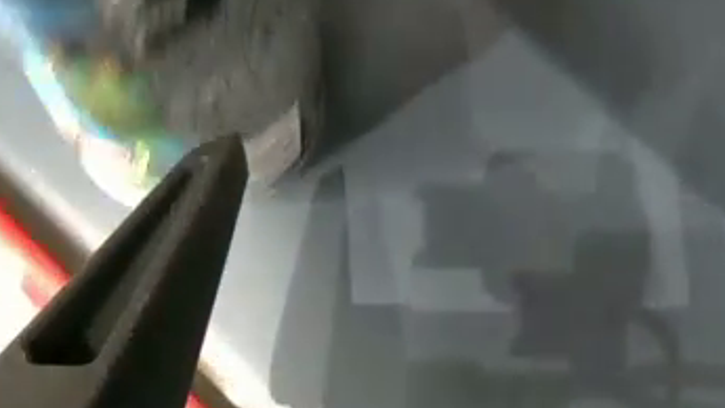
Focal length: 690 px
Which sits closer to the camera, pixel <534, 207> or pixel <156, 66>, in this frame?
That would be pixel <156, 66>.

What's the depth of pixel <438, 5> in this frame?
Roughly 220mm.

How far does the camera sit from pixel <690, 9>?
226mm.

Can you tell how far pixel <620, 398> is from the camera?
189mm.

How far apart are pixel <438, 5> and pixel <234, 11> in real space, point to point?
Best guess: 117mm.

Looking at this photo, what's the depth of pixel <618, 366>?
191mm, roughly.

